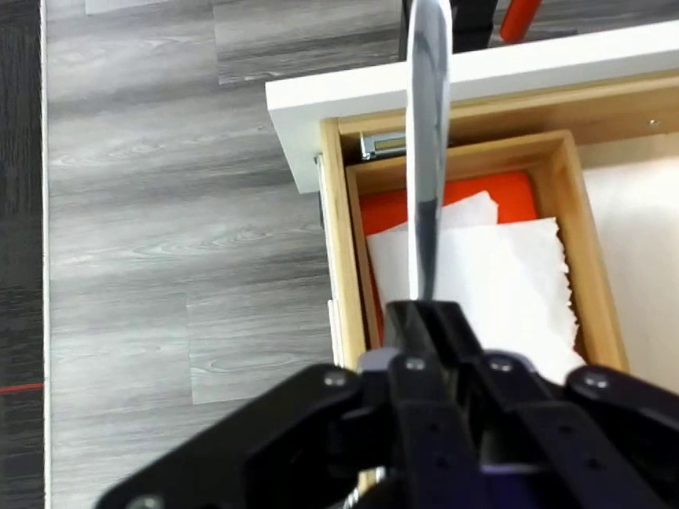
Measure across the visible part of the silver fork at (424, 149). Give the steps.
Actual size ≈ 1.2 cm
Edges: (406, 149), (446, 150)
Size in the image = sqrt((446 - 406)^2 + (150 - 149)^2) = 40 px
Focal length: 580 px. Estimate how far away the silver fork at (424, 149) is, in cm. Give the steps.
Depth = focal length * actual size / size in the image = 580 * 1.2 / 40 = 17.4 cm
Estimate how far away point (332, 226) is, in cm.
37.2
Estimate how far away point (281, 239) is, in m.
1.188
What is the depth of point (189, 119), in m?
1.266
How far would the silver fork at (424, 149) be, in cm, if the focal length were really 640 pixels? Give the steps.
Depth = focal length * actual size / size in the image = 640 * 1.2 / 40 = 19.2 cm
